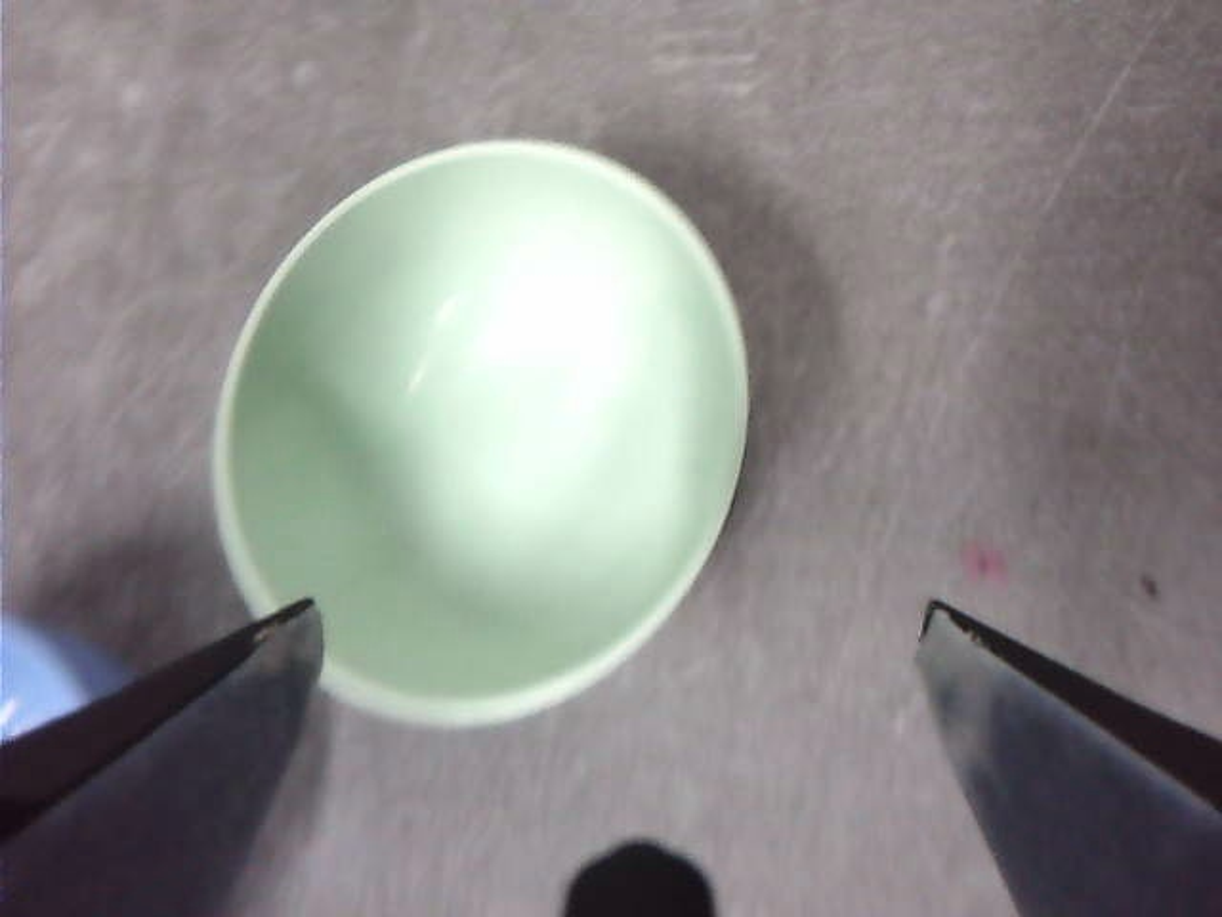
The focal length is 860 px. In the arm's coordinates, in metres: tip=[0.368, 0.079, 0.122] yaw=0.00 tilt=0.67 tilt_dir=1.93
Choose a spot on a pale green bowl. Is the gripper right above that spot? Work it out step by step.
Pale green bowl: pixel (482, 425)
Going straight down, the gripper lands at: (727, 645)
Error right in the image ≈ -0.073 m
Error up in the image ≈ 0.066 m
Image right, in the arm's axes = (cos(yaw), sin(yaw)) = (cos(0.00), sin(0.00)) = (1.000, 0.000)
Image up, in the arm's axes = (-sin(yaw), cos(yaw)) = (0.000, 1.000)
Move = error right × image right + error up × image up = -0.073 × (1.000, 0.000) + 0.066 × (0.000, 1.000) = (-0.073, 0.066) m
New position = tip + move = (0.368, 0.079) + (-0.073, 0.066) = (0.295, 0.145) m
Length of the move = √((-0.073)² + 0.066²) = 0.098 m
Lined up (within 0.02 m)? 0.098 ≥ 0.02, so no
